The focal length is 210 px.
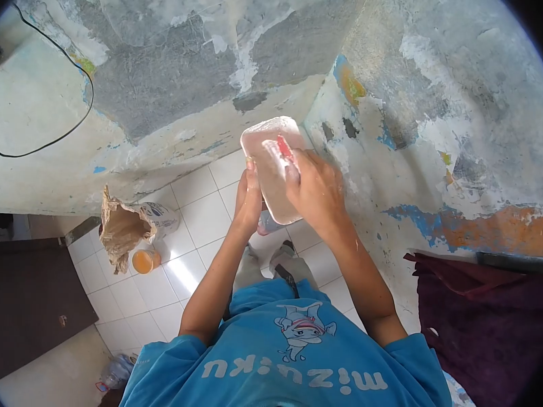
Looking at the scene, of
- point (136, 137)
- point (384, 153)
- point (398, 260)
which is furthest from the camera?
point (398, 260)

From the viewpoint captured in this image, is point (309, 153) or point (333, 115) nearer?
point (309, 153)

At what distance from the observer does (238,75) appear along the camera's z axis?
2.055 feet

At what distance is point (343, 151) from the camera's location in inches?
42.51

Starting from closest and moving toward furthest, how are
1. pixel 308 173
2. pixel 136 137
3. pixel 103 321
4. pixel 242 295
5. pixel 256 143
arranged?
pixel 308 173
pixel 256 143
pixel 242 295
pixel 136 137
pixel 103 321

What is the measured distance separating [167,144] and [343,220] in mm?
850

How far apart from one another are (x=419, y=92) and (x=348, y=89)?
379 millimetres

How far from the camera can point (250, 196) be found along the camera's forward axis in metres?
0.353

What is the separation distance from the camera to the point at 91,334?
1.015 metres

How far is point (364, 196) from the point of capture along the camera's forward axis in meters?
1.067

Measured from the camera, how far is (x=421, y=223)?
2.227ft

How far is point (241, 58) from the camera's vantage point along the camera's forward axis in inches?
21.46

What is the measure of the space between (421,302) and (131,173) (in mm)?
1641

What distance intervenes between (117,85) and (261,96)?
0.606 meters

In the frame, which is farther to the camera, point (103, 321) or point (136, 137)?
point (103, 321)

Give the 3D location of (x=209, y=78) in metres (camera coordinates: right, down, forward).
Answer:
(-0.196, -0.413, 0.577)

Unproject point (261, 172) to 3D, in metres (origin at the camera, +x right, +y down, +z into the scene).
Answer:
(-0.019, -0.063, 0.416)

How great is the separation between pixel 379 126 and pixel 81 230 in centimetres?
221.2

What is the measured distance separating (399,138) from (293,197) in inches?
23.69

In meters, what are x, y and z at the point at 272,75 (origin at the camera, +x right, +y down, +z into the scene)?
(0.014, -0.505, 0.712)

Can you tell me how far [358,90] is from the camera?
2.333 feet

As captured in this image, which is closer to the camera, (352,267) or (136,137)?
(352,267)

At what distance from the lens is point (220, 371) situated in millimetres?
187
